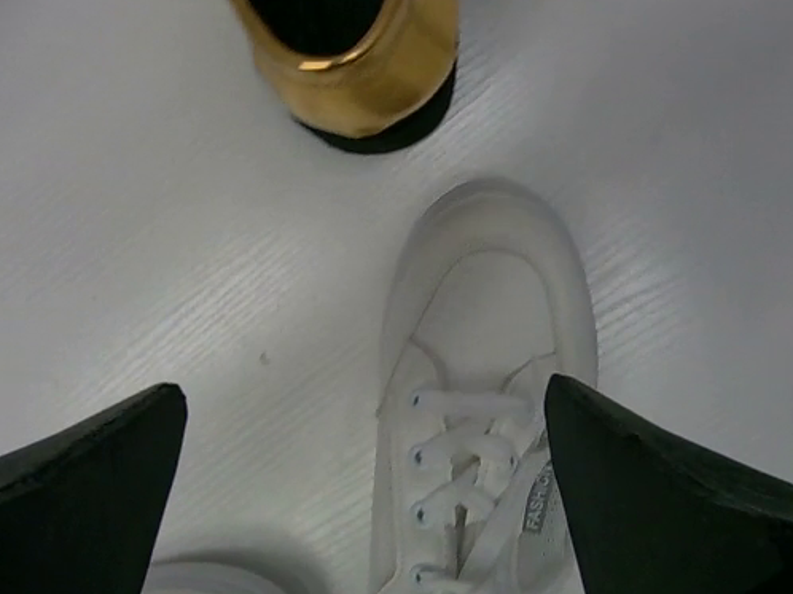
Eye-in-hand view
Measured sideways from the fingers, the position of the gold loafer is 4 mm to the left.
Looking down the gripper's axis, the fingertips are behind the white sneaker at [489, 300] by 64 mm.
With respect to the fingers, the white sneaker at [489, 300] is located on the right.
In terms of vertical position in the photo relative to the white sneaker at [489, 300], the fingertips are further down.
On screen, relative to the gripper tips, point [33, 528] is lower.
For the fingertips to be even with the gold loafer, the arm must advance 73 mm.
